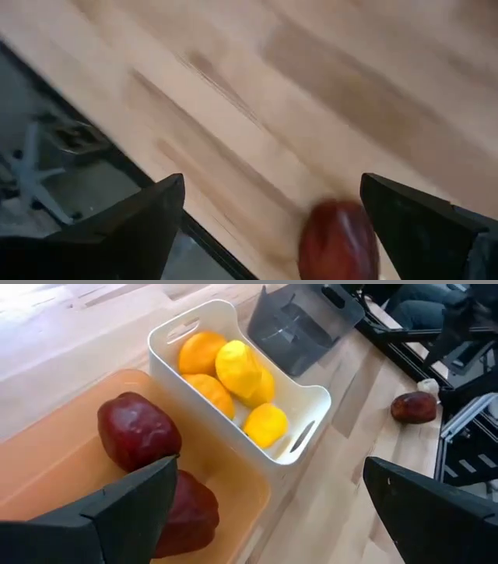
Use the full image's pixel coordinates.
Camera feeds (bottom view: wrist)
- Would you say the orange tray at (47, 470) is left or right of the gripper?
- left
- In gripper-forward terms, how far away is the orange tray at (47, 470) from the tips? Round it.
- 11 cm
